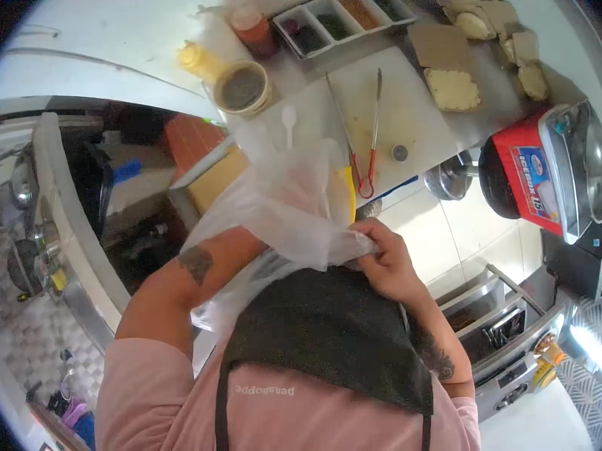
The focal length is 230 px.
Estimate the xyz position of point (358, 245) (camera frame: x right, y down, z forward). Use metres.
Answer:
(0.071, 0.025, 0.283)

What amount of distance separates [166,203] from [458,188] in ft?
5.43

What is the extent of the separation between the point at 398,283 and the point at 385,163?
0.960 ft

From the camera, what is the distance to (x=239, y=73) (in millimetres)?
398

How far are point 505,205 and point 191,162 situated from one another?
144.7cm

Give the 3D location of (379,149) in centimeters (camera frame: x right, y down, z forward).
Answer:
(16.8, -16.5, 46.3)

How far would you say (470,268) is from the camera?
129.0 cm

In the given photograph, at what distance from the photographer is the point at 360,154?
1.566 feet

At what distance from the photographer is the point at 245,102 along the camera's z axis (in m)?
0.42

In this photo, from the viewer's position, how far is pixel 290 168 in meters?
0.38

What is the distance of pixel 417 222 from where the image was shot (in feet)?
4.15

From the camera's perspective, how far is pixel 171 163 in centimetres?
104.6

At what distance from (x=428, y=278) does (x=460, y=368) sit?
1.17 m

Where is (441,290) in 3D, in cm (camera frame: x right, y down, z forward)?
(93.8, 43.2, 131.1)

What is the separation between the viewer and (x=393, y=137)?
0.45 metres

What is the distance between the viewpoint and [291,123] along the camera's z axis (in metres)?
0.47
